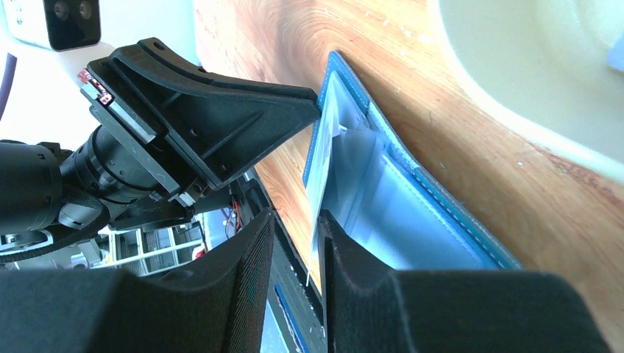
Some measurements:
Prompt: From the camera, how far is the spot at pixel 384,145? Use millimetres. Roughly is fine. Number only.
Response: 144

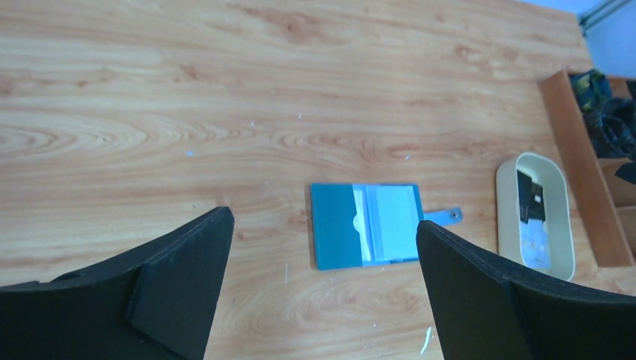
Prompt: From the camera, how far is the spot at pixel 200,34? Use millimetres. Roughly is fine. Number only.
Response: 415

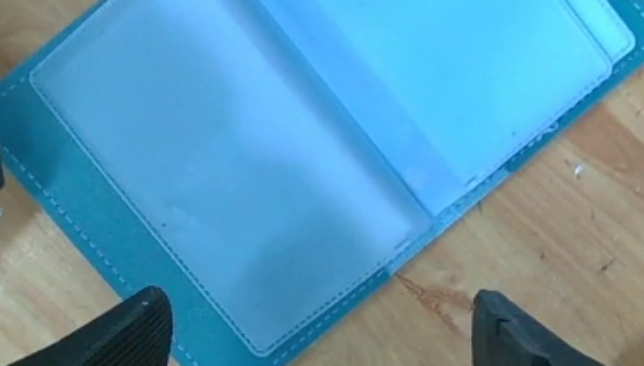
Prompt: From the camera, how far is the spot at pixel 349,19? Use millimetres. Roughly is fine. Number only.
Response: 201

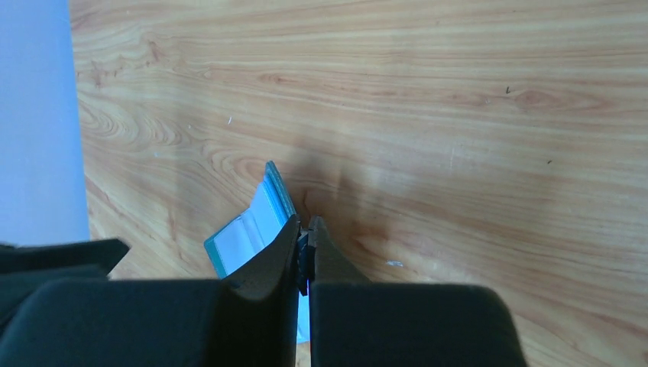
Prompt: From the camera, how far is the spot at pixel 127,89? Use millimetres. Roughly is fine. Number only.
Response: 383

